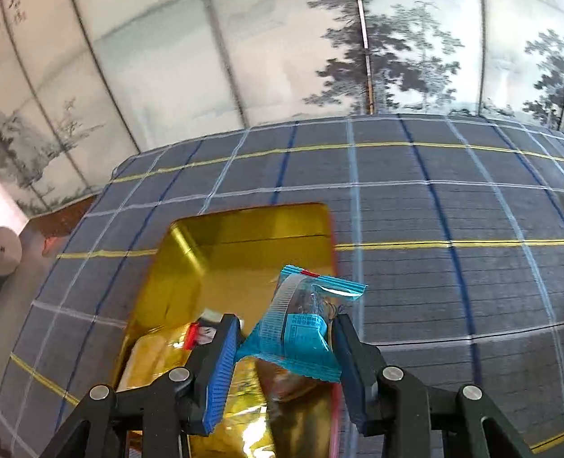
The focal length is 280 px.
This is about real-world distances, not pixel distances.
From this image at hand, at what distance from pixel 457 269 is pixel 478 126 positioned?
0.380 m

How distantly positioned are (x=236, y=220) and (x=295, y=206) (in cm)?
6.5

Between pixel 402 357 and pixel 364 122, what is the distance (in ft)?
1.382

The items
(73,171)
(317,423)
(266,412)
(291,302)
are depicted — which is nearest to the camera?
(291,302)

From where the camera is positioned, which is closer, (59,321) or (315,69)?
(59,321)

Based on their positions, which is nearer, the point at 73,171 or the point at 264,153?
the point at 264,153

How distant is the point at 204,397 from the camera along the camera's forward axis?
2.51 inches

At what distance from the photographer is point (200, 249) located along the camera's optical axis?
31.4 cm

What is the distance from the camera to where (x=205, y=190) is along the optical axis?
41.3cm

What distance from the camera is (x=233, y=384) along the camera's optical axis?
0.479 feet

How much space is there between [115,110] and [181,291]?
1.049 meters

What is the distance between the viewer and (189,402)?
0.208 ft

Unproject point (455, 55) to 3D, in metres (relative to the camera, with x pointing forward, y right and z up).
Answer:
(0.699, 0.605, 0.637)

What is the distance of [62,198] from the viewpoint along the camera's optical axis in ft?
4.290

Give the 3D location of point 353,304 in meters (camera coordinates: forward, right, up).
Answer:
(0.229, 0.062, -0.065)

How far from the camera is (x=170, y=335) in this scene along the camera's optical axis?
17.8 centimetres

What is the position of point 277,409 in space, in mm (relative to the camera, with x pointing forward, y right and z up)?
(149, -3, -114)

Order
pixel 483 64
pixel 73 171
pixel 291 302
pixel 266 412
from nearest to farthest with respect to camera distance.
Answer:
pixel 291 302, pixel 266 412, pixel 483 64, pixel 73 171

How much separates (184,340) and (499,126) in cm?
64.2

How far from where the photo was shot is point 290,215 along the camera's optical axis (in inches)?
10.78

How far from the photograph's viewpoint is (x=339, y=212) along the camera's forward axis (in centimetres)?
31.6

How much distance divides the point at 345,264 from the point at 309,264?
0.117 feet
